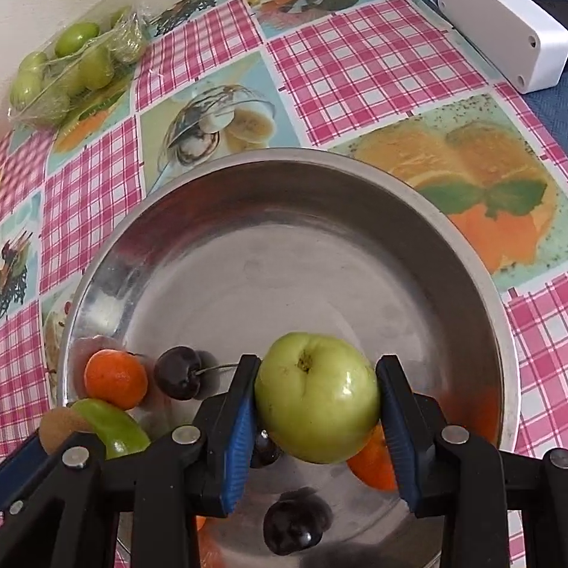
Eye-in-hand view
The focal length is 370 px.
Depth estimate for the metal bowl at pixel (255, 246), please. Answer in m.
Its depth is about 0.203 meters.
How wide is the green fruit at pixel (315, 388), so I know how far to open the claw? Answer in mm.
That'd be about 36 millimeters.
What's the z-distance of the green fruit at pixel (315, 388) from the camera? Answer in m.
Estimated at 0.093 meters.
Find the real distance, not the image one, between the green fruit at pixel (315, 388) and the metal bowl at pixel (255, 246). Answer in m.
approx 0.123 meters
